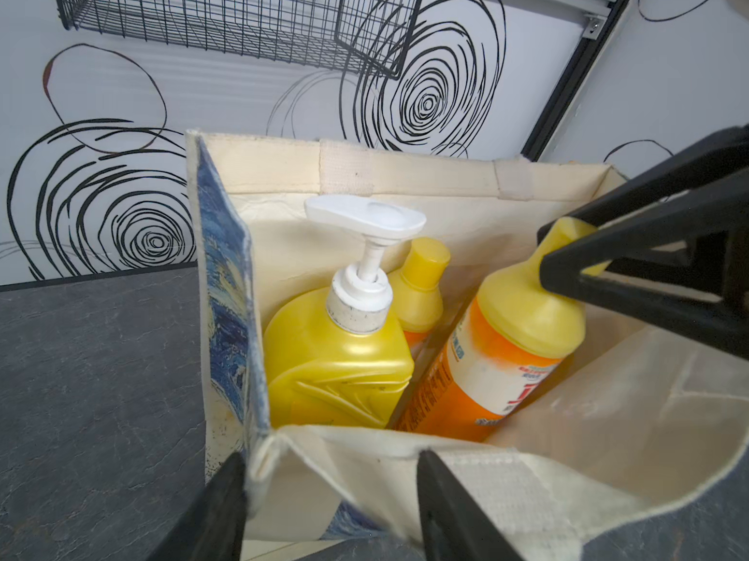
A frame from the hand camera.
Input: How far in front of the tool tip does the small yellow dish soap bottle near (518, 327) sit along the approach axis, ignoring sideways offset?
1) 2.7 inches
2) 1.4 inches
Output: 1
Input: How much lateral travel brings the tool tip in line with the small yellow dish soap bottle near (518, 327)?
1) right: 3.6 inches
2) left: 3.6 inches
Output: 1
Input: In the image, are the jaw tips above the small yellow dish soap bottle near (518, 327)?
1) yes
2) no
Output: 2
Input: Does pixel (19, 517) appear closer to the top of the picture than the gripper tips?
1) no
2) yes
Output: 1
